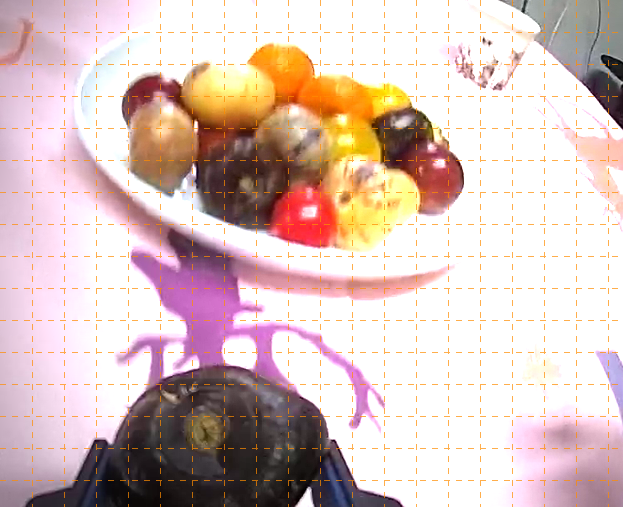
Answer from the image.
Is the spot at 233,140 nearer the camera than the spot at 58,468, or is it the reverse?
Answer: That's the spot at 58,468.
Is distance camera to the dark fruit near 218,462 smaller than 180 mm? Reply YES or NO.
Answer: YES
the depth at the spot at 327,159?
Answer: It's 239 mm away.
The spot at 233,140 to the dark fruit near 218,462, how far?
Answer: That's roughly 160 mm.
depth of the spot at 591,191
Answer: 383 mm.
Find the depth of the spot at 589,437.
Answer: About 229 mm.
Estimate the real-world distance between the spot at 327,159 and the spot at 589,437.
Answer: That's roughly 193 mm.
